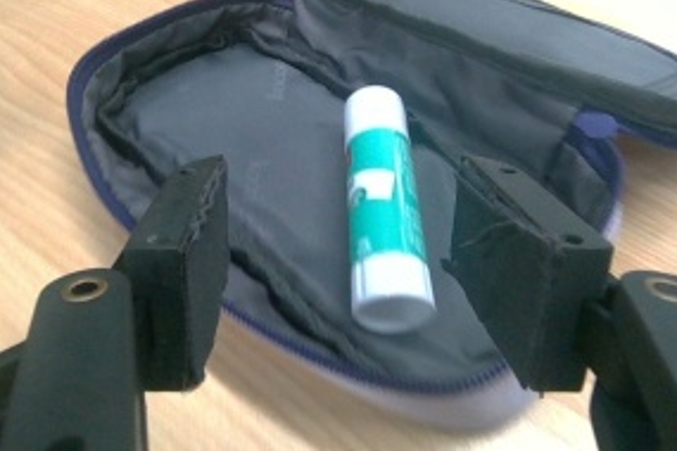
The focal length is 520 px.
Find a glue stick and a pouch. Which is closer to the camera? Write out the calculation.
Glue stick: at (383, 214), depth ~ 17.0 cm
Pouch: at (212, 108), depth ~ 24.6 cm
Comparison: 17.0 < 24.6
Closer: glue stick
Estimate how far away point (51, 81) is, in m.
0.29
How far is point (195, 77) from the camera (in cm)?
26.1
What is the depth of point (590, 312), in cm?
7.1
